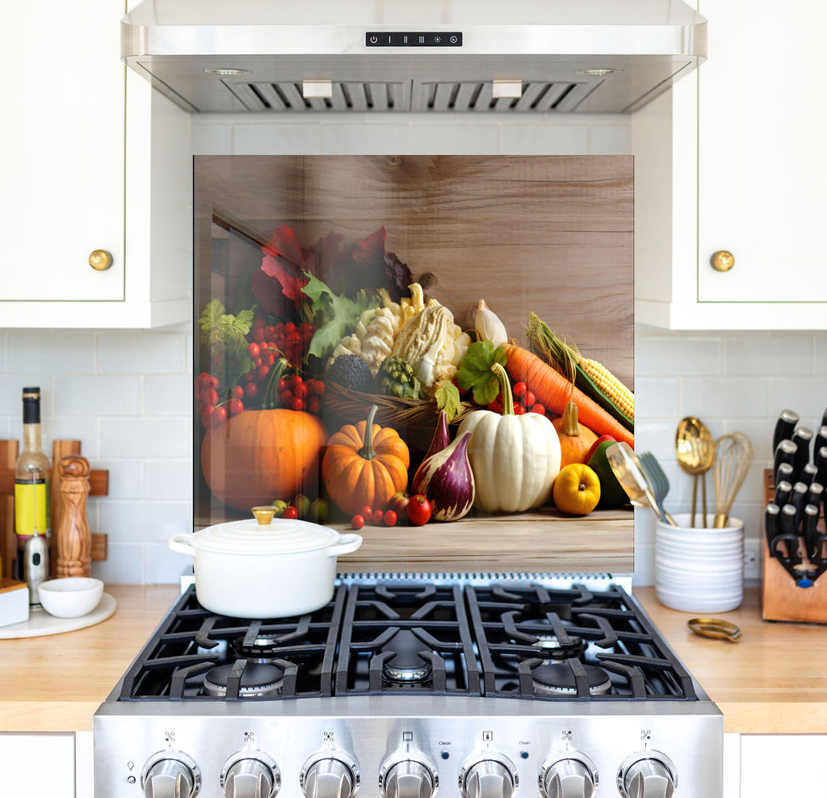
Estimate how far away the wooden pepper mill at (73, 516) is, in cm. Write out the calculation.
Edge pixels: (74, 455), (73, 577)
Actual size ≈ 25.6 cm
Size in the image = √((74 − 73)² + (577 − 455)²) = 122 px
Focal length ≈ 890 px
Distance from the camera = focal length × actual size ÷ size in the image = 890 × 25.6 ÷ 122 = 186.8 cm
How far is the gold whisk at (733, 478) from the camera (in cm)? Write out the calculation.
Edge pixels: (734, 432), (726, 527)
Actual size ≈ 20.6 cm
Size in the image = √((734 − 726)² + (527 − 432)²) = 95 px
Distance from the camera = focal length × actual size ÷ size in the image = 890 × 20.6 ÷ 95 = 193.0 cm
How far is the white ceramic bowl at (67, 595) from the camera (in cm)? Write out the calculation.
Edge pixels: (38, 596), (103, 592)
Actual size ≈ 12.5 cm
Size in the image = √((103 − 38)² + (596 − 592)²) = 65 px
Distance from the camera = focal length × actual size ÷ size in the image = 890 × 12.5 ÷ 65 = 171.2 cm
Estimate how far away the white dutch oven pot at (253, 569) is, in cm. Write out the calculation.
Edge pixels: (196, 593), (362, 537)
Actual size ≈ 31.9 cm
Size in the image = √((362 − 196)² + (593 − 537)²) = 175 px
Distance from the camera = focal length × actual size ÷ size in the image = 890 × 31.9 ÷ 175 = 162.2 cm
